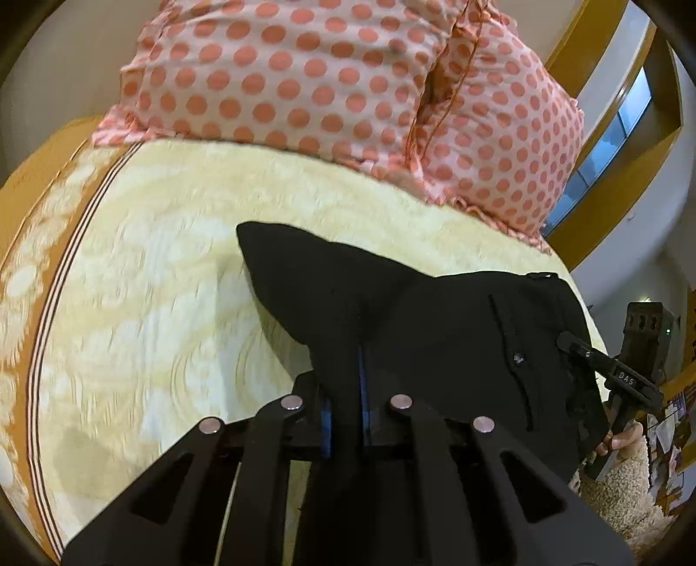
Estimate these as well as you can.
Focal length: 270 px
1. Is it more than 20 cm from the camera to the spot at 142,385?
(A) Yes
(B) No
(B)
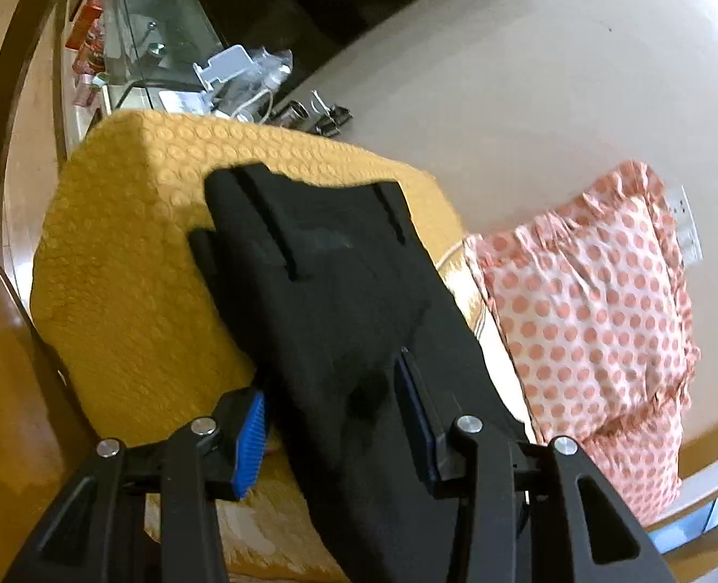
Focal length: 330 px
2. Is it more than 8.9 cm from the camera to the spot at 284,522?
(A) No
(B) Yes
(B)
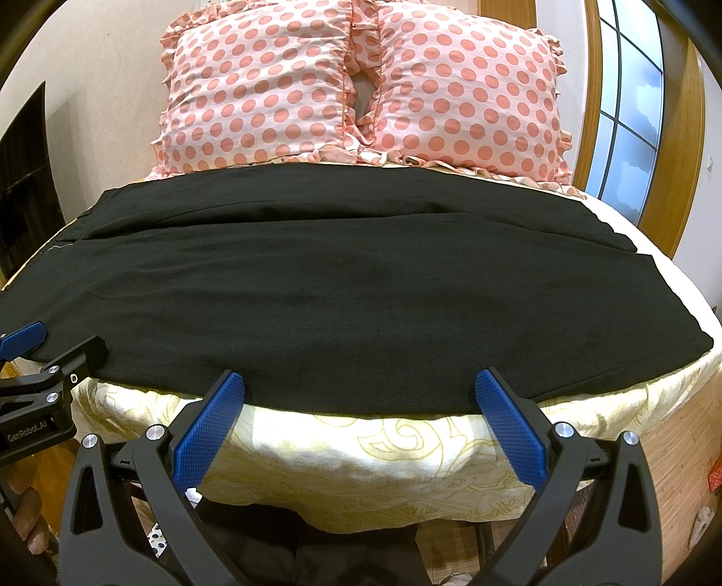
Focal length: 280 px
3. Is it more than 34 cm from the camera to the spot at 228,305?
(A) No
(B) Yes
(A)
